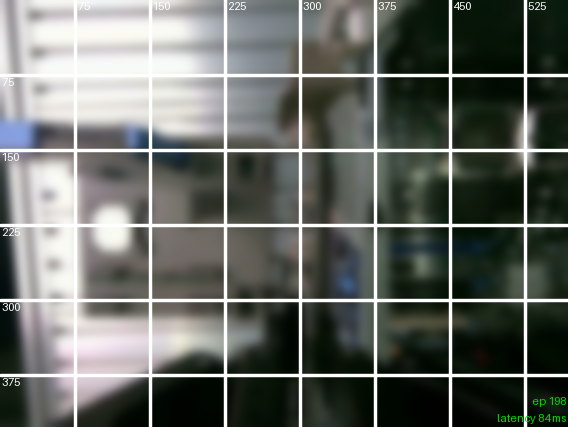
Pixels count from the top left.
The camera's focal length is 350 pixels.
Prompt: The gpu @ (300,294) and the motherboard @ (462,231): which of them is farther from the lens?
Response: The motherboard is the more distant one.

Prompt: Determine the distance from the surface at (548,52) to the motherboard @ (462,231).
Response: About 21.0 centimeters apart.

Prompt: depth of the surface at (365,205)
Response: That's 23.4 centimeters.

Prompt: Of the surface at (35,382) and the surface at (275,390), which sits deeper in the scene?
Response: The more distant is the surface at (35,382).

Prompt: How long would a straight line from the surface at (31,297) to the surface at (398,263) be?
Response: Close to 42.9 centimeters.

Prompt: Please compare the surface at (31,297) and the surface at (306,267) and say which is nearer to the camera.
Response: Going with the surface at (306,267).

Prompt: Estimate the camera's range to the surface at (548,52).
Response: Its depth is about 36.8 centimeters.

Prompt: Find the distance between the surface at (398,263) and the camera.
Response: Somewhere near 38.7 centimeters.

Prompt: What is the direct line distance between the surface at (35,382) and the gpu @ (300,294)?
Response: About 44.2 centimeters, straight-line.

